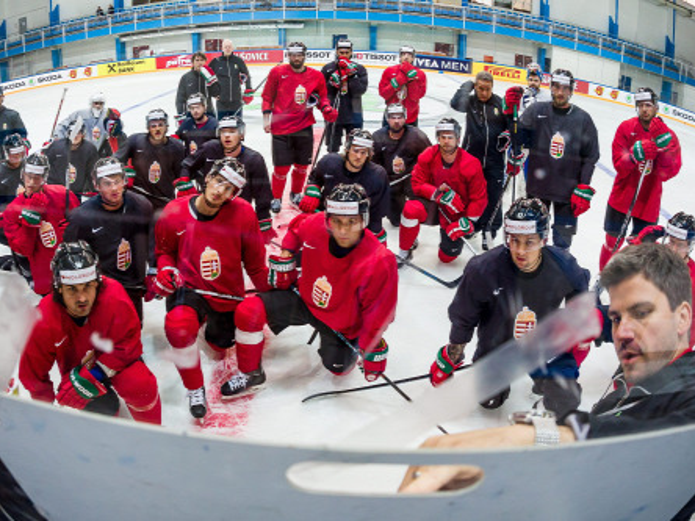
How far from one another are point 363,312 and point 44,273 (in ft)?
4.58

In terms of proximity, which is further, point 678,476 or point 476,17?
point 476,17

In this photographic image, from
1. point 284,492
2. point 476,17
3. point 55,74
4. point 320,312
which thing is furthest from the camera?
point 476,17

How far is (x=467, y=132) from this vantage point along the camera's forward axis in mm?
6159

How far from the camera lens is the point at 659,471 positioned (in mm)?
879

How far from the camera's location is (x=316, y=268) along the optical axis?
3.56 metres

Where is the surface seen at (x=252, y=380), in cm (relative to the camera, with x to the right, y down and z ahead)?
(-45, 57, 356)

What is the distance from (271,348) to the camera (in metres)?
3.99

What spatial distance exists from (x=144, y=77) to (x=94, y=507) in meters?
11.6

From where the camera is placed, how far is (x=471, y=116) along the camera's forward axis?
6165 mm

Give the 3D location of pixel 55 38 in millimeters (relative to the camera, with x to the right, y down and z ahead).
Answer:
(-3386, -2579, 8555)

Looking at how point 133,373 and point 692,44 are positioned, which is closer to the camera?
point 692,44

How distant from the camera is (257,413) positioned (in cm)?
294

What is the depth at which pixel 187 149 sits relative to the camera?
5812 mm

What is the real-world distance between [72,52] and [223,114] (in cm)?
429

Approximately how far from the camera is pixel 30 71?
531cm

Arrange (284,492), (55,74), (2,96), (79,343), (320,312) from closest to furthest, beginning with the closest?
(284,492) < (79,343) < (320,312) < (2,96) < (55,74)

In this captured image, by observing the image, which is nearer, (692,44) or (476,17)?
(692,44)

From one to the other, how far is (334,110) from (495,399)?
21.7ft

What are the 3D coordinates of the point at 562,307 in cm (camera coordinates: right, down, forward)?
(38, 8, 136)

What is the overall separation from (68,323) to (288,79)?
5.13 meters

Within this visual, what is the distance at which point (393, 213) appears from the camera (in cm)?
623

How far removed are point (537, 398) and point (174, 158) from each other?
474cm
